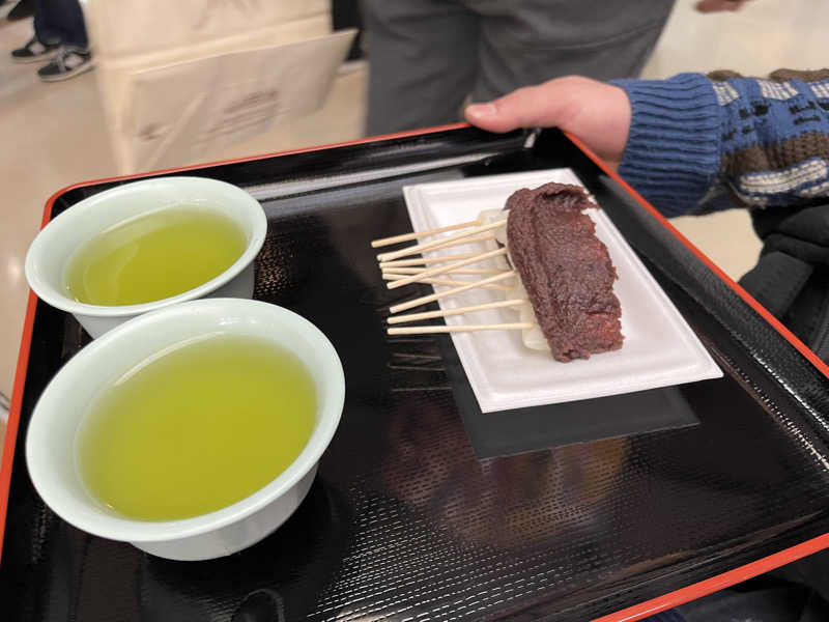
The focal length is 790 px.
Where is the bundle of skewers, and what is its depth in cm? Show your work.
Location: (518, 271)
Opposite edges: (377, 260), (611, 281)
Size in the image = √((611 − 377)² + (281 − 260)²) = 235 px
Real size ≈ 9.8 cm
Depth = focal length × real size ÷ size in the image = 790 × 9.8 ÷ 235 = 32.9 cm
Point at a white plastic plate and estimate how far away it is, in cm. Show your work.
Location: (538, 371)
Opposite edges: (404, 194), (712, 377)
Size in the image = √((712 − 404)² + (377 − 194)²) = 358 px
Real size ≈ 14.4 cm
Depth = focal length × real size ÷ size in the image = 790 × 14.4 ÷ 358 = 31.8 cm
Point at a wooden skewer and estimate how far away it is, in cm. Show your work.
Location: (459, 329)
Opposite edges: (386, 331), (535, 324)
Size in the image = √((535 − 386)² + (331 − 324)²) = 149 px
Real size ≈ 6.0 cm
Depth = focal length × real size ÷ size in the image = 790 × 6.0 ÷ 149 = 31.8 cm
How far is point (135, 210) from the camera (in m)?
0.323
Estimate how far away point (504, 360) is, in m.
0.315
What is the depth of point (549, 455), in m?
0.285
